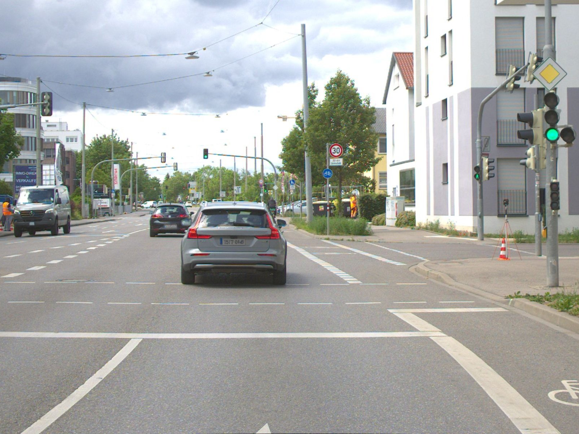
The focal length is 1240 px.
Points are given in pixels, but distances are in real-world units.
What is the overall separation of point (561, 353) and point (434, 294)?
8045 mm

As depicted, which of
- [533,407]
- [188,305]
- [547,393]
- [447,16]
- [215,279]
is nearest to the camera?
[533,407]

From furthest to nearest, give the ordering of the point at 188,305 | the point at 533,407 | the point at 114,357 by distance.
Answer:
the point at 188,305, the point at 114,357, the point at 533,407

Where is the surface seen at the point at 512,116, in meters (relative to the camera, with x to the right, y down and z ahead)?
(9.08, -4.04, 50.43)

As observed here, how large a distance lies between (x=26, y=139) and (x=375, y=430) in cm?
6574

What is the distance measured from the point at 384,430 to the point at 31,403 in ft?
9.19

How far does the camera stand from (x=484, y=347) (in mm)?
13189

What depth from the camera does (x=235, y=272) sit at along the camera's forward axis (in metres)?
20.6

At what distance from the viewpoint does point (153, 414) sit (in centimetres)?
900

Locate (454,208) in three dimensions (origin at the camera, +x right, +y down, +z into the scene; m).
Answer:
(7.46, -0.37, 56.09)

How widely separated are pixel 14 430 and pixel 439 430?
2.87 metres

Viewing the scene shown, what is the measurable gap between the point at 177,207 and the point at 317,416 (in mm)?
43487

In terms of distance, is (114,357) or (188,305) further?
(188,305)

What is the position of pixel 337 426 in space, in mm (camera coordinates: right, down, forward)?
(328, 1433, 8523)

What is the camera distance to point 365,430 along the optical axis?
826 cm

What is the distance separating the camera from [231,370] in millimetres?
11432

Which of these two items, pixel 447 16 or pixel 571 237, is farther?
pixel 447 16

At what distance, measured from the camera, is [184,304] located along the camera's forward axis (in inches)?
734

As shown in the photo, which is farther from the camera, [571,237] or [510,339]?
[571,237]

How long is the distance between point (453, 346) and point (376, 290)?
27.9ft

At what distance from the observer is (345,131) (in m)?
56.5

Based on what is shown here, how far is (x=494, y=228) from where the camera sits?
50.1 meters

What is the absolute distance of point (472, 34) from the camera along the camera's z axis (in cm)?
5184
